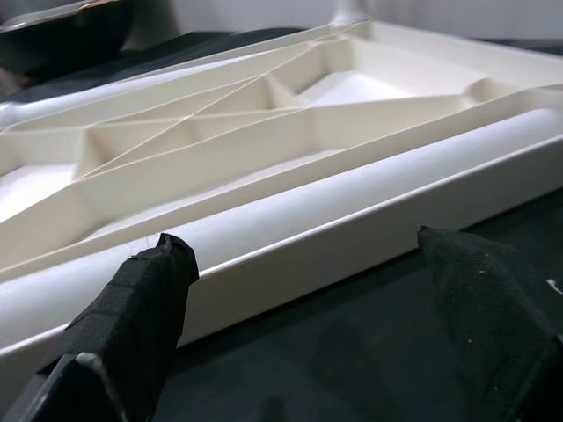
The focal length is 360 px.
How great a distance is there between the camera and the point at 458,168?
160 millimetres

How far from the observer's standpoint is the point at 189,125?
0.851ft

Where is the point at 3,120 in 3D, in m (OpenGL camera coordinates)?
(-0.270, 0.086, -0.339)

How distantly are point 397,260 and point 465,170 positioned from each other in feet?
0.167

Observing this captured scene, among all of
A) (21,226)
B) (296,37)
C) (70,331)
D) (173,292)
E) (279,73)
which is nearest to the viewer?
(70,331)

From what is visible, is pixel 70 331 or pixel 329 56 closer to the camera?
pixel 70 331

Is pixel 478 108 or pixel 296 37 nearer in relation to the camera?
pixel 478 108

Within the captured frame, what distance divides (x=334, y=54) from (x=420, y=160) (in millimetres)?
249

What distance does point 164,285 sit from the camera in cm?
8.1

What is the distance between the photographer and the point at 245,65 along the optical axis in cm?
36.1

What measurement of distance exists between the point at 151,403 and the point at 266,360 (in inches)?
3.01

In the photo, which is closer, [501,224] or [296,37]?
[501,224]

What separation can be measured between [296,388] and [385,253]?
0.232ft

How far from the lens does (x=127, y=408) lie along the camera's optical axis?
0.219ft

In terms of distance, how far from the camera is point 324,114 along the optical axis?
0.244 metres

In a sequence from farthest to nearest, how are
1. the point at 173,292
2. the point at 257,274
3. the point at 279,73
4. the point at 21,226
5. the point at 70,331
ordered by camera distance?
the point at 279,73
the point at 21,226
the point at 257,274
the point at 173,292
the point at 70,331

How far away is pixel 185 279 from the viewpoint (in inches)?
3.79

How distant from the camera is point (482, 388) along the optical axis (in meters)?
0.072

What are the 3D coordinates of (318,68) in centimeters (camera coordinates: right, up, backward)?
(3.0, 14.7, -37.0)

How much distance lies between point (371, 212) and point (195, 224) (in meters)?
0.072

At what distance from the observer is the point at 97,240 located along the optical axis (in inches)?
5.63

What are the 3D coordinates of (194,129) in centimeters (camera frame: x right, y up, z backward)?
(-6.8, 5.9, -26.1)
